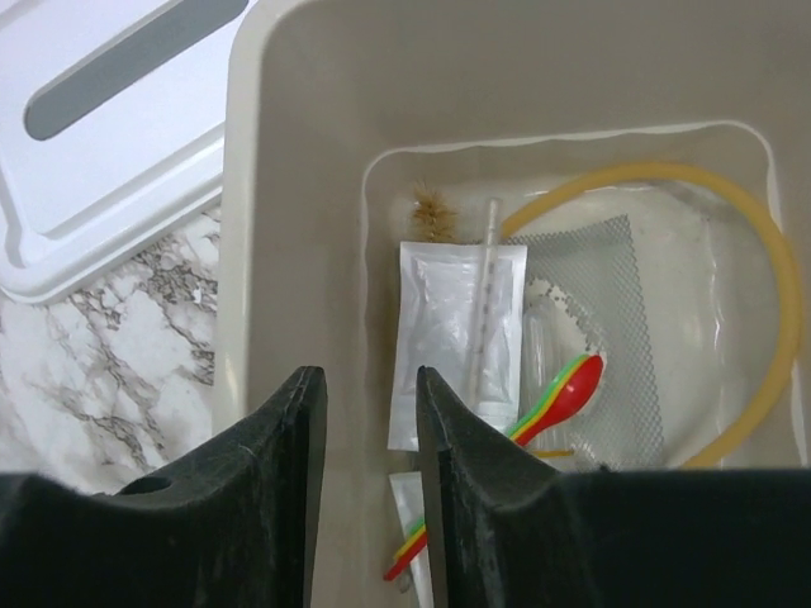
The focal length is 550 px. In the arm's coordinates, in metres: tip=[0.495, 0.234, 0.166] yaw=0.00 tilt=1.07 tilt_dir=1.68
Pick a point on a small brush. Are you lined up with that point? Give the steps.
Small brush: pixel (436, 213)
Spot straight below the gripper: (434, 394)
Offset right in the picture ≈ 0.004 m
Offset up in the picture ≈ 0.093 m
Picture right, in the arm's axes = (cos(yaw), sin(yaw)) = (cos(0.00), sin(0.00)) = (1.000, 0.000)
Picture up, in the arm's axes = (-sin(yaw), cos(yaw)) = (0.000, 1.000)
Move = offset right * picture right + offset up * picture up = 0.004 * (1.000, 0.000) + 0.093 * (0.000, 1.000) = (0.004, 0.093) m
Goal = tip + move = (0.495, 0.234) + (0.004, 0.093) = (0.499, 0.327) m
Length of the move = sqrt(0.004^2 + 0.093^2) = 0.093 m
Lined up (within 0.02 m)? 0.093 >= 0.02, so no
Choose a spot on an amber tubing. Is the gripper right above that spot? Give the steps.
Amber tubing: pixel (781, 291)
Spot straight below the gripper: (434, 394)
Offset right in the picture ≈ 0.147 m
Offset up in the picture ≈ 0.037 m
Picture right, in the arm's axes = (cos(yaw), sin(yaw)) = (cos(0.00), sin(0.00)) = (1.000, 0.000)
Picture up, in the arm's axes = (-sin(yaw), cos(yaw)) = (0.000, 1.000)
Move = offset right * picture right + offset up * picture up = 0.147 * (1.000, 0.000) + 0.037 * (0.000, 1.000) = (0.147, 0.037) m
Goal = tip + move = (0.495, 0.234) + (0.147, 0.037) = (0.642, 0.271) m
Length of the move = sqrt(0.147^2 + 0.037^2) = 0.152 m
Lined up (within 0.02 m)? 0.152 >= 0.02, so no
